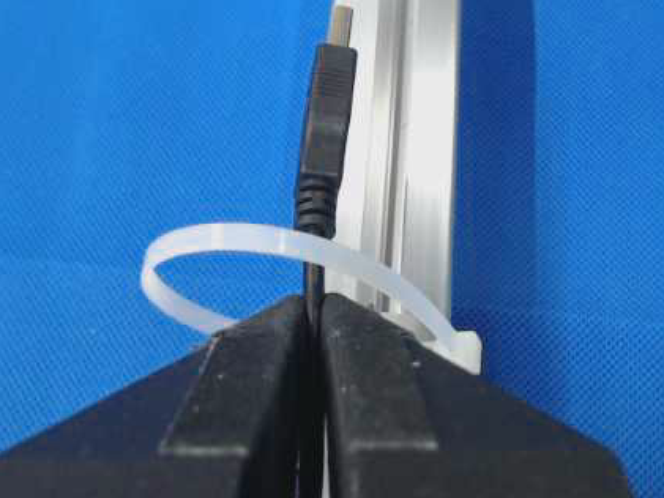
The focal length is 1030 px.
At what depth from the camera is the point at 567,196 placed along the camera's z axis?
0.255 meters

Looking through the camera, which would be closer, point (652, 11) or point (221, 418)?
point (221, 418)

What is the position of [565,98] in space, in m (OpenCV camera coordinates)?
(0.061, -0.039, 0.268)

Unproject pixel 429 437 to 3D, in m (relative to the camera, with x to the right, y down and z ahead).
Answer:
(0.008, 0.016, 0.086)

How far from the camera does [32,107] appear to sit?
0.267 metres

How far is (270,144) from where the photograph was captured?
261mm

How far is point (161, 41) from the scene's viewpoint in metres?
0.276

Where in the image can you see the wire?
(328, 103)

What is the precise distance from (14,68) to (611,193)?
15.8 centimetres

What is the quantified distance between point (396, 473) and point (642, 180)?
196mm

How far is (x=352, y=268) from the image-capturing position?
16.2cm

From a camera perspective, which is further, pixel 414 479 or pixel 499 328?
pixel 499 328

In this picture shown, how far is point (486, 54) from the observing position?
275 millimetres

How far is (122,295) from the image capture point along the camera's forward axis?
243mm

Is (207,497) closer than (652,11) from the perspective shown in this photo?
Yes

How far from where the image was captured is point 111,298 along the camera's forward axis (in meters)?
0.242

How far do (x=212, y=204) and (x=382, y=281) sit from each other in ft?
0.313

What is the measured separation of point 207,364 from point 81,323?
13.5 cm
